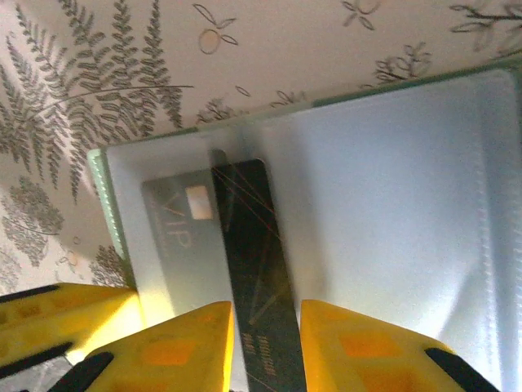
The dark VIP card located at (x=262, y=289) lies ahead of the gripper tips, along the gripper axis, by 0.015 m.
